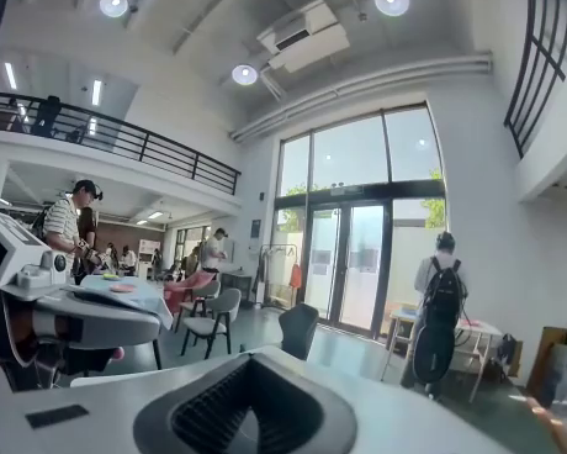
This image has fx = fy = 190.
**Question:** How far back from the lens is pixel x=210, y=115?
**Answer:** approx. 4569 mm

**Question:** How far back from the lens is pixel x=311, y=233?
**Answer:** approx. 3942 mm

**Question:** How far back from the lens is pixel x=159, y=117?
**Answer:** approx. 3585 mm

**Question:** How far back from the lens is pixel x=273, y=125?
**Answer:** approx. 4606 mm

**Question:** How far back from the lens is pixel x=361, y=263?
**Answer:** approx. 3268 mm

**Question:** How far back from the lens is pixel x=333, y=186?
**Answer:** approx. 3901 mm

